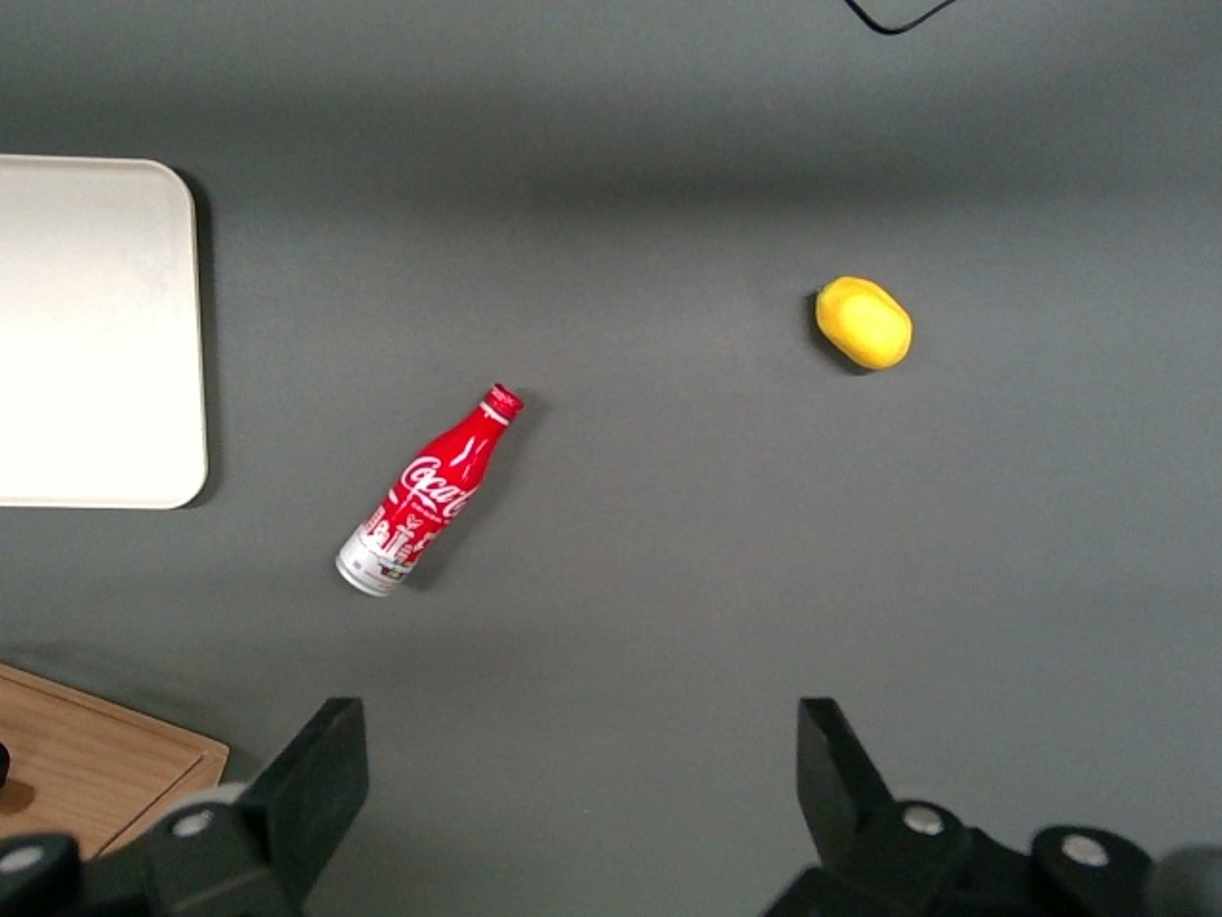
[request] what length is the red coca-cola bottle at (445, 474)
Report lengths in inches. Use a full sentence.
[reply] Measured along its longest side, the red coca-cola bottle at (445, 474) is about 8 inches.
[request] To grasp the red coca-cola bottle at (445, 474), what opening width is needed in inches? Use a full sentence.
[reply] The red coca-cola bottle at (445, 474) is roughly 2 inches across.
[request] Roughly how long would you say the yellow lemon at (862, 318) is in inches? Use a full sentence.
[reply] In the real world, the longest dimension of the yellow lemon at (862, 318) is about 3 inches.
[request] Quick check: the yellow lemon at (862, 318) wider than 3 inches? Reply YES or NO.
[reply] NO.
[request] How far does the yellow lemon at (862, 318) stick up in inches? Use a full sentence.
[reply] In this pose, the height of the yellow lemon at (862, 318) is 2 inches.
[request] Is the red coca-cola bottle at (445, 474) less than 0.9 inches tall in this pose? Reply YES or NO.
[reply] NO.
